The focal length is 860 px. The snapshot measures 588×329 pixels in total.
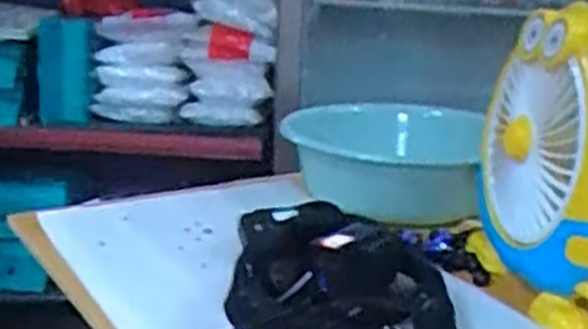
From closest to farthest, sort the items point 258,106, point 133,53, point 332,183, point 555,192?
point 555,192 → point 332,183 → point 133,53 → point 258,106

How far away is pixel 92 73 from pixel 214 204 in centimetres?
63.5

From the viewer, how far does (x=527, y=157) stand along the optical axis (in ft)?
2.438

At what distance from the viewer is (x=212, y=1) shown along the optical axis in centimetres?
153.7

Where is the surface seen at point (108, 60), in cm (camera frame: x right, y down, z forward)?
(-32.1, -17.9, 150.1)

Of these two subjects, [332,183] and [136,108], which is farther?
[136,108]

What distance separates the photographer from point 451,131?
1110 mm

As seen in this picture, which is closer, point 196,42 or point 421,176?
point 421,176

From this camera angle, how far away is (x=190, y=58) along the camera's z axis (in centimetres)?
156.4

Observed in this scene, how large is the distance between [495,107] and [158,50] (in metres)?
0.812

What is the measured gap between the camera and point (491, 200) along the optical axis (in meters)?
0.813

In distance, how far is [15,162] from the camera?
159.5 centimetres

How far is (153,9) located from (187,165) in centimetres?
30.4

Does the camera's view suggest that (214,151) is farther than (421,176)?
Yes

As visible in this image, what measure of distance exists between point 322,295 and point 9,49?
37.14 inches

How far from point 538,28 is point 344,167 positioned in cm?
32.1

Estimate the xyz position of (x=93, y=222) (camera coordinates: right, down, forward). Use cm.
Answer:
(-22.0, 6.4, 95.0)

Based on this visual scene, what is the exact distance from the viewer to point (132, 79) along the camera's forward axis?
1504mm

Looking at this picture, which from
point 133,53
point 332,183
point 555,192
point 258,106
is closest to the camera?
point 555,192

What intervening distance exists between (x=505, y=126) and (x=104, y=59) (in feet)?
2.938

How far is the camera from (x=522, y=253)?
2.514 feet

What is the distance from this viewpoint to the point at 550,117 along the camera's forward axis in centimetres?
72.7

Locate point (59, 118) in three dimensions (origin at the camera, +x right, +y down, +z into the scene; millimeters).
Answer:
(-431, -84, 1597)
